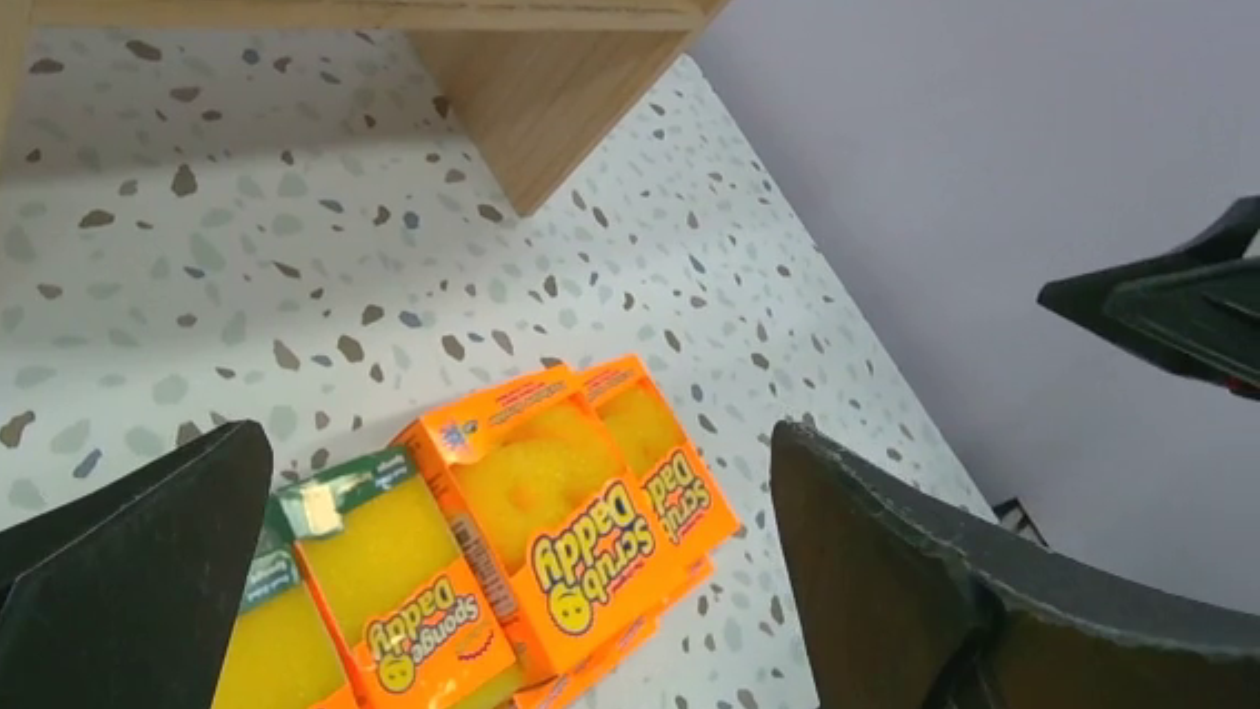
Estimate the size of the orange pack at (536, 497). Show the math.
True size ≈ 13.1 cm
Endpoints: (480, 393), (613, 637)
Size in pixels = sqrt((613 - 480)^2 + (637 - 393)^2) = 278 px
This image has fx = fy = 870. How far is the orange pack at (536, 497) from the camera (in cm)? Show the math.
Depth = focal length * true size / size in pixels = 870 * 13.1 / 278 = 41.0 cm
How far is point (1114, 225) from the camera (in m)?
0.748
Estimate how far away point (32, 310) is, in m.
0.417
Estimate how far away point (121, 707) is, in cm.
9.6
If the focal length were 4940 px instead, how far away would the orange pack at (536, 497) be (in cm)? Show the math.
Depth = focal length * true size / size in pixels = 4940 * 13.1 / 278 = 232.8 cm
